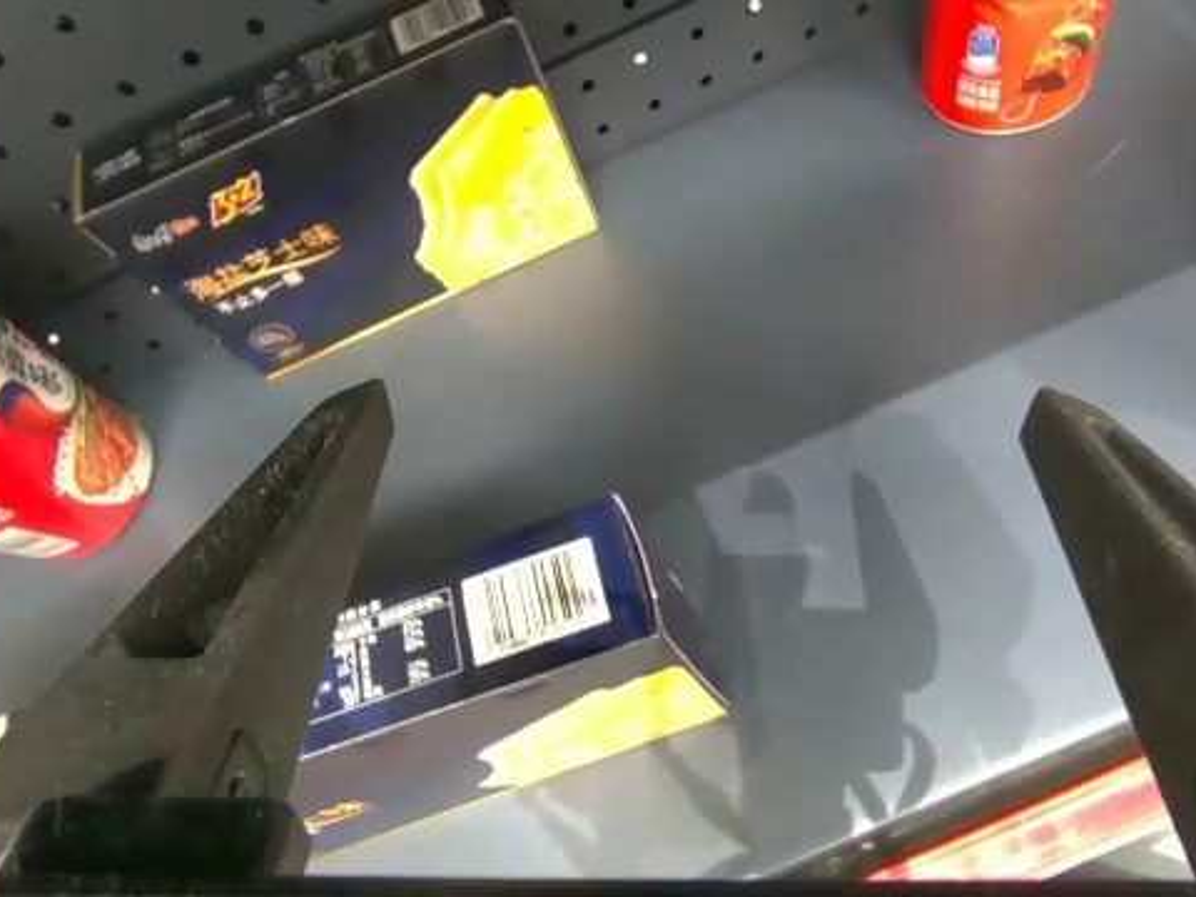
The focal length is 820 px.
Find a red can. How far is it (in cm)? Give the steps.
Pixel: (1010, 48)
Edges: (923, 67), (1095, 67)
Apparent span = 1095 − 923 = 172 px
True span ≈ 6.1 cm
Depth = focal length × true span / apparent span = 820 × 6.1 / 172 = 29.1 cm
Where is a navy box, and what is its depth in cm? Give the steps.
Pixel: (347, 185)
Edges: (139, 279), (547, 92)
Apparent span = √((547 − 139)² + (279 − 92)²) = 449 px
True span ≈ 15.9 cm
Depth = focal length × true span / apparent span = 820 × 15.9 / 449 = 29.0 cm
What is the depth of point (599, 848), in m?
0.244
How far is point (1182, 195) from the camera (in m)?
0.303
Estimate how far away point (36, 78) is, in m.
0.259
